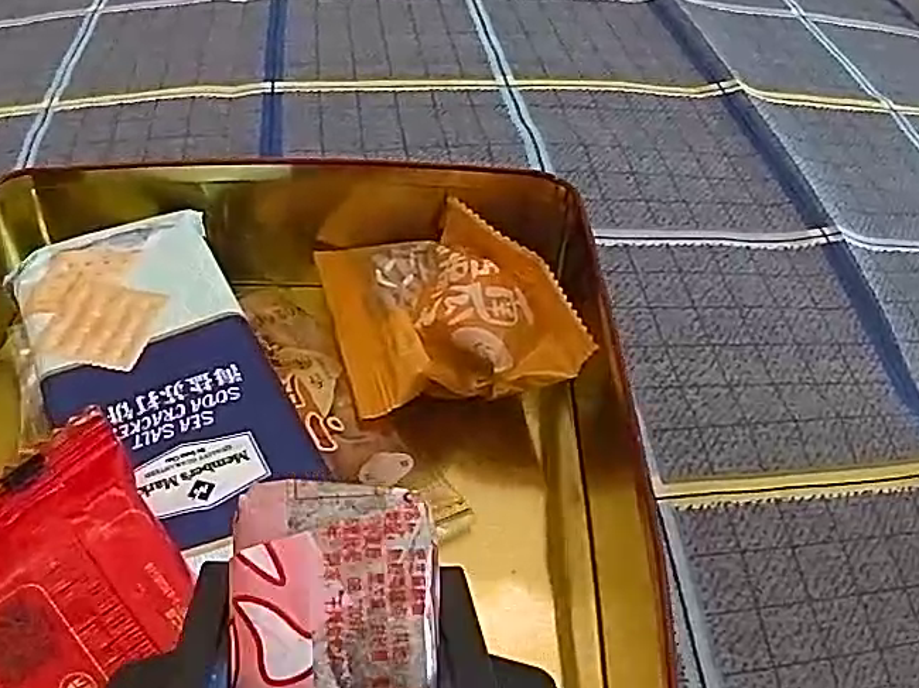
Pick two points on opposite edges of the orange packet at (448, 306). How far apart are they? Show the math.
Actual size ≈ 6.2 cm
Endpoints: (336, 339), (553, 276)
Apparent size = √((553 - 336)² + (339 - 276)²) = 226 px
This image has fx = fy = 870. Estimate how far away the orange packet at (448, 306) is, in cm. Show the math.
Distance = focal length · actual size / apparent size = 870 · 6.2 / 226 = 23.9 cm
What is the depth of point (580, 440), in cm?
21.8
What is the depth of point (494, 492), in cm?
22.5
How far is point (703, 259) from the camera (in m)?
0.288
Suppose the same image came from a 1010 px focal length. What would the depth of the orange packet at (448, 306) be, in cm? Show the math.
Distance = focal length · actual size / apparent size = 1010 · 6.2 / 226 = 27.7 cm
